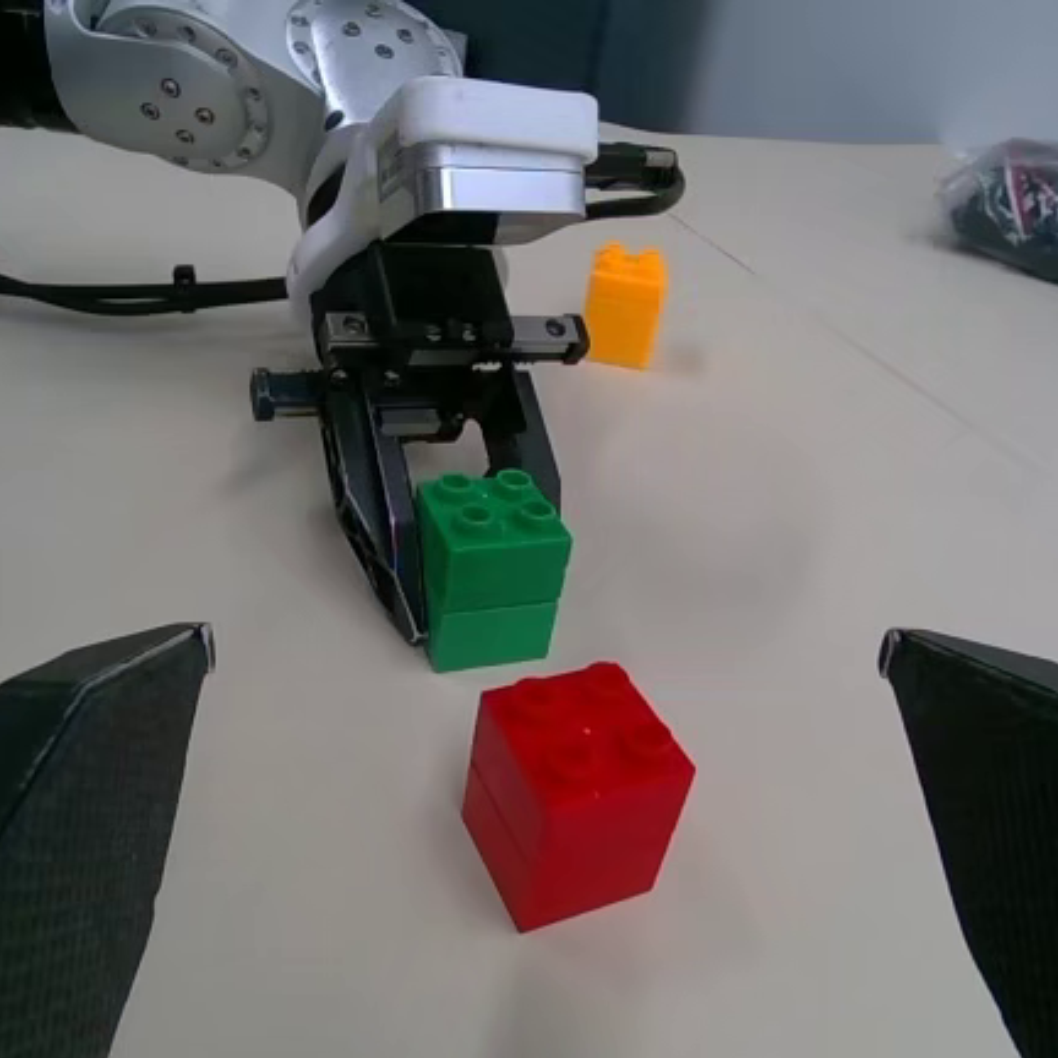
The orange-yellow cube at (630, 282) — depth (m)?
0.376 metres
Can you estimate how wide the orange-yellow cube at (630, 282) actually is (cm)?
2.8 centimetres
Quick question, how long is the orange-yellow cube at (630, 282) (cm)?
4.4 centimetres
